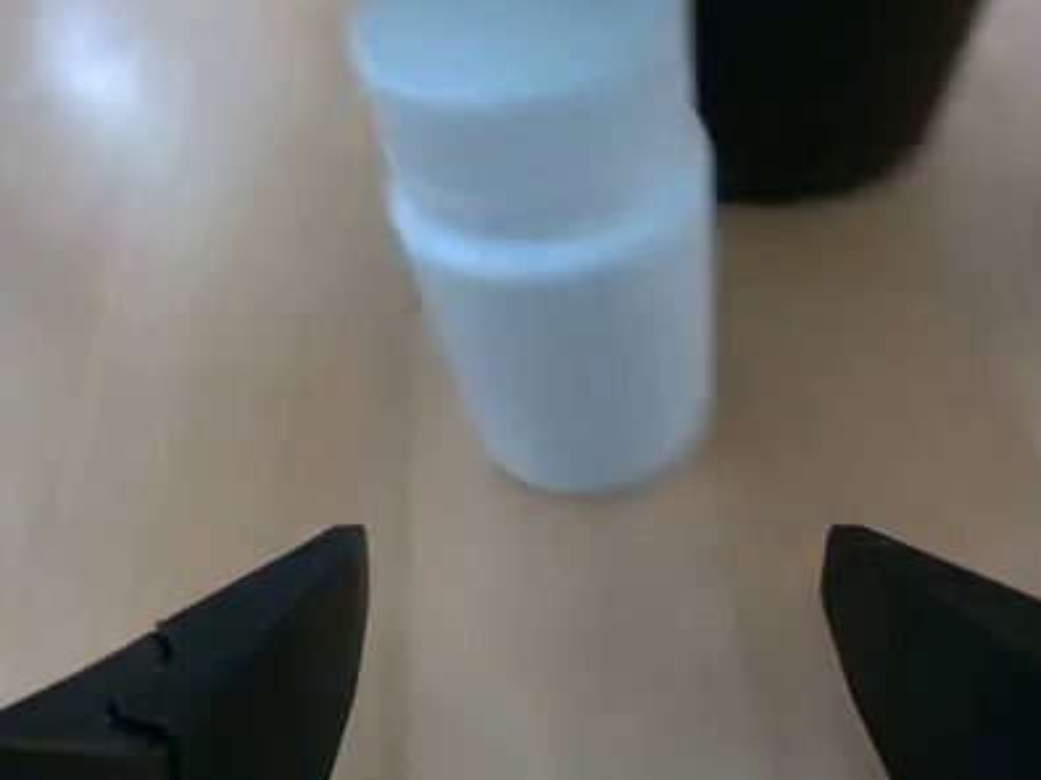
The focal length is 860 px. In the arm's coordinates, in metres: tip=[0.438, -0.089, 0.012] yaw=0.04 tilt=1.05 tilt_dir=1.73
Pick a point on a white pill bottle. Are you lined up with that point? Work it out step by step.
White pill bottle: at (520, 51)
Spot straight below the gripper: (610, 620)
Offset right in the picture ≈ 0.000 m
Offset up in the picture ≈ 0.027 m
Picture right, in the arm's axes = (cos(yaw), sin(yaw)) = (cos(0.04), sin(0.04)) = (0.999, 0.040)
Picture up, in the arm's axes = (-sin(yaw), cos(yaw)) = (-0.040, 0.999)
Move = offset right × picture right + offset up × picture up = 0.000 × (0.999, 0.040) + 0.027 × (-0.040, 0.999) = (-0.001, 0.027) m
Goal = tip + move = (0.438, -0.089) + (-0.001, 0.027) = (0.437, -0.062) m
Distance to move = √((-0.001)² + 0.027²) = 0.027 m
Lined up (within 0.02 m)? 0.027 ≥ 0.02, so no
